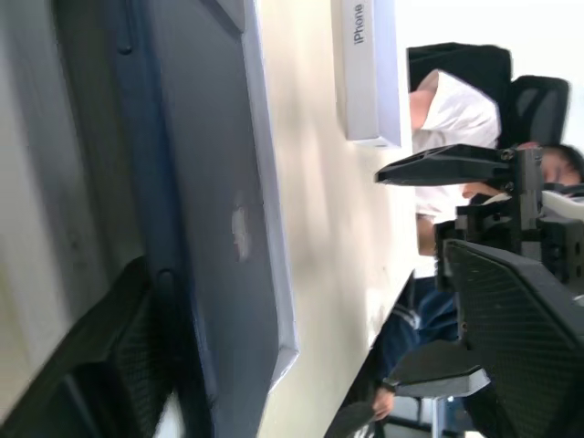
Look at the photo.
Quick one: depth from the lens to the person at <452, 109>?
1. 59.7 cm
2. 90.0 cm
2
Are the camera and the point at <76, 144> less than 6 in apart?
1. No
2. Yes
2
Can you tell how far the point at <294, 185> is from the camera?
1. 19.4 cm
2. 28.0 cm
1
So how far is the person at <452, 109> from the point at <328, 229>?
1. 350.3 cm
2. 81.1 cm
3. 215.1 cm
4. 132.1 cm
2
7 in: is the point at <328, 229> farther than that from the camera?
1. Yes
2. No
1
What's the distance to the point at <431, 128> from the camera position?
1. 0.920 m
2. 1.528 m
1
